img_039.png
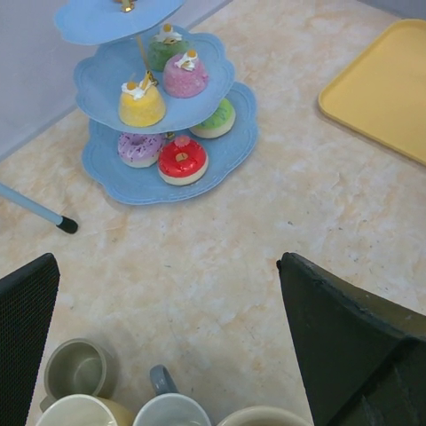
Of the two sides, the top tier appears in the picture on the left.
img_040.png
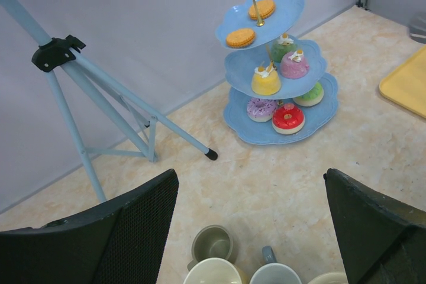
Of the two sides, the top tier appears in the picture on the right.
